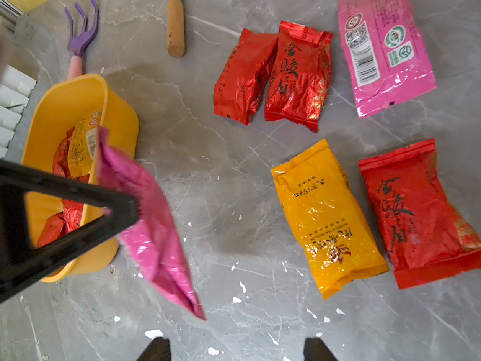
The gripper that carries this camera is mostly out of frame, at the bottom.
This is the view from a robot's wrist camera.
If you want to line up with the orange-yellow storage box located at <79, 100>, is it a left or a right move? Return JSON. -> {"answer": "left"}
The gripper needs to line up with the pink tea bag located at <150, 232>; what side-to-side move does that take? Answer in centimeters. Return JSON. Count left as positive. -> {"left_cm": 5.4}
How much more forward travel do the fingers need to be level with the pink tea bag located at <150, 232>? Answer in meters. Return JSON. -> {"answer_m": 0.079}
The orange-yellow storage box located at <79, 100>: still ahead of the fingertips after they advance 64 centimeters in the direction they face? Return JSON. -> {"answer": false}
